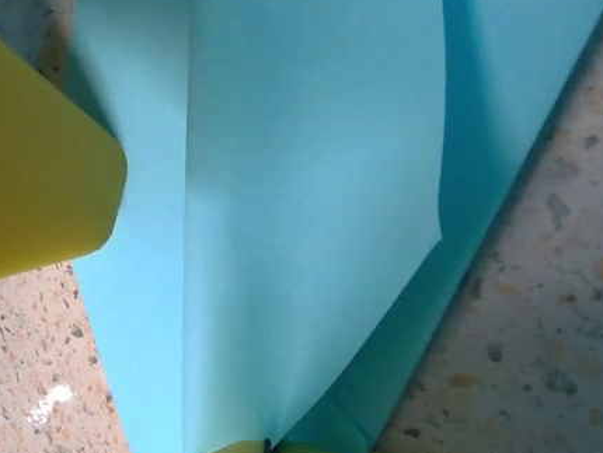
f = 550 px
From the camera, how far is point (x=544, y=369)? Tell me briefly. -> 74mm from the camera.
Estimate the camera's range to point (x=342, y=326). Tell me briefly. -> Its depth is about 82mm.
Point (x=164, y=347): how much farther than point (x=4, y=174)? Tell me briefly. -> About 53mm.
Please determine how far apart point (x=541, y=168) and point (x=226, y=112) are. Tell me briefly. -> It comes to 46mm.
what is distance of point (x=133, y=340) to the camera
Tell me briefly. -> Maybe 116mm.
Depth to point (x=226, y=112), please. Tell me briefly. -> Point (x=226, y=112) sits about 87mm away.
